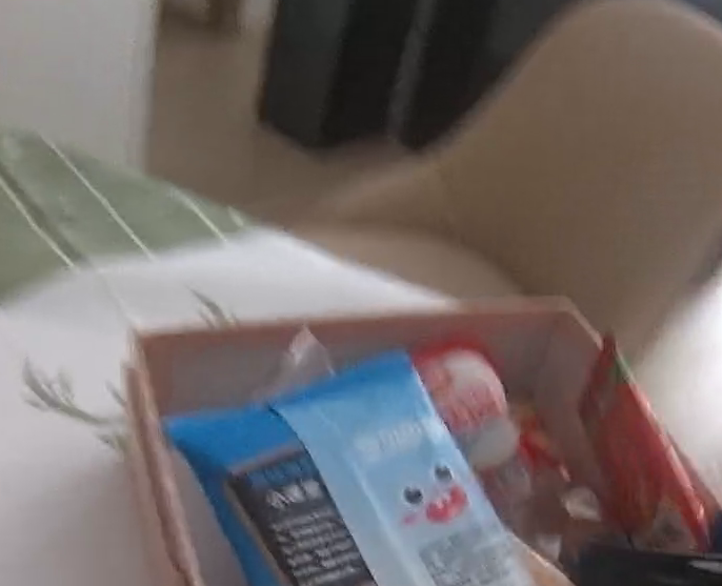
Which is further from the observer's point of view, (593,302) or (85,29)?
(85,29)

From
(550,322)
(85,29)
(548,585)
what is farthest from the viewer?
(85,29)

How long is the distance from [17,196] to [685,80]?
2.474ft

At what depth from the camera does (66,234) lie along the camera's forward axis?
0.436 m

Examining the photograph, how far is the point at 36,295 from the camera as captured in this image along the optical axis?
388 millimetres

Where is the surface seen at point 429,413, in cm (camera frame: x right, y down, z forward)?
(2.4, 4.1, 26.7)

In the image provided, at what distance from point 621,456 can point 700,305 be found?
197.8 cm

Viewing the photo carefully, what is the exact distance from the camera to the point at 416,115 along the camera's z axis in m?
2.408

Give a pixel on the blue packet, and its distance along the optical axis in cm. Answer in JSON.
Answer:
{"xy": [396, 507], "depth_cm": 23.5}

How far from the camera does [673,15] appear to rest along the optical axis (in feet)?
2.967

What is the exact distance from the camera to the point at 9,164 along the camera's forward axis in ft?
1.615

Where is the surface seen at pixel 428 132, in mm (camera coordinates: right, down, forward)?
(209, -513, 2456)

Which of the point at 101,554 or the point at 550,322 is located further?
the point at 550,322

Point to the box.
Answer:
(154, 402)

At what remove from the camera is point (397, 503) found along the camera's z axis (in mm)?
236

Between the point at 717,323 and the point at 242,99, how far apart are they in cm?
163.6

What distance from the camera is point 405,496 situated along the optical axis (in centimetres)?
23.9

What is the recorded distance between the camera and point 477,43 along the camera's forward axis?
236.8 cm

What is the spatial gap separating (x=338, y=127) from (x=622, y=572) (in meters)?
2.215
